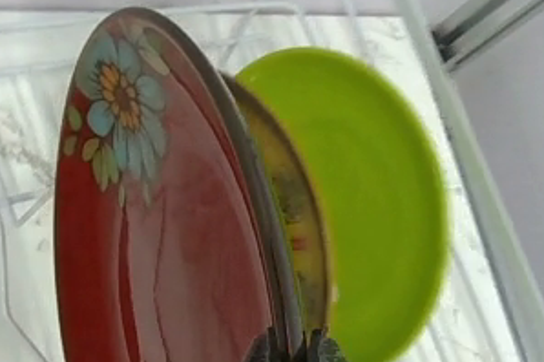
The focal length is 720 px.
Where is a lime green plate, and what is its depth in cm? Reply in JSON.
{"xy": [358, 136], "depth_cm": 30.5}
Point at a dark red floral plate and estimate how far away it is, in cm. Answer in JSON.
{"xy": [165, 297], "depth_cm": 20.1}
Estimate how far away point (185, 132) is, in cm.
17.3
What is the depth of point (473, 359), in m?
0.46
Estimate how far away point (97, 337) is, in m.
0.24
